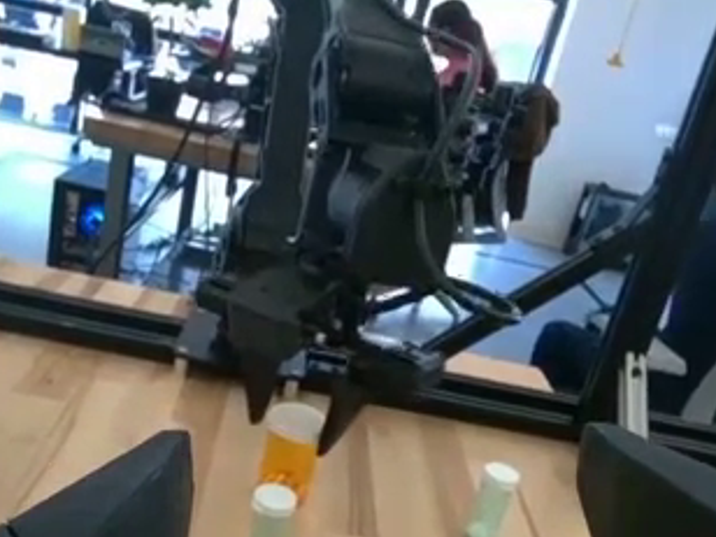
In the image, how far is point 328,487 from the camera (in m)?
0.58

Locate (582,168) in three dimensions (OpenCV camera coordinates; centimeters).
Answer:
(131.9, -58.2, 460.0)

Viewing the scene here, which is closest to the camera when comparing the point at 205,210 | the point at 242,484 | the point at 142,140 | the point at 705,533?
the point at 705,533

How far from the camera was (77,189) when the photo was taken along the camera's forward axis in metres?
2.63

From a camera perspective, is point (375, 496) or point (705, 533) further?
point (375, 496)

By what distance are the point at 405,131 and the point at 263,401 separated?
0.731 ft

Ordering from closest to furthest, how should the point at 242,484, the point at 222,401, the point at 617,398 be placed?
1. the point at 242,484
2. the point at 222,401
3. the point at 617,398

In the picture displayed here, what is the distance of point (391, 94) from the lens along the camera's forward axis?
0.47m

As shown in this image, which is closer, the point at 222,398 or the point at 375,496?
the point at 375,496

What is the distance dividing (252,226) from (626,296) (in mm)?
367

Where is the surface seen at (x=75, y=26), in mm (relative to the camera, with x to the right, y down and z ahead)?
(-1403, -1192, 3749)

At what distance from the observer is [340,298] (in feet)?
1.58

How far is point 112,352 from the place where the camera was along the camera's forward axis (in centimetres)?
71.2

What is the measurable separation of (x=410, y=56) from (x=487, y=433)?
0.41 meters

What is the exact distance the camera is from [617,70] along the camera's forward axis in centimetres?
446.2

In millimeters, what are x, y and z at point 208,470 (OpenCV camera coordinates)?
(-116, 156, 564)

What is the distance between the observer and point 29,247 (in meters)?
3.02

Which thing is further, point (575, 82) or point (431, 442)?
point (575, 82)

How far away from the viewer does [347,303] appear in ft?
1.57

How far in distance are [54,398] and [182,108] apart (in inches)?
65.44

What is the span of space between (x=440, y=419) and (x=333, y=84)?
1.321 ft

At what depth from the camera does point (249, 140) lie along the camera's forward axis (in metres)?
1.92

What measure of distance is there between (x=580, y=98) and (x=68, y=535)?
15.511 ft
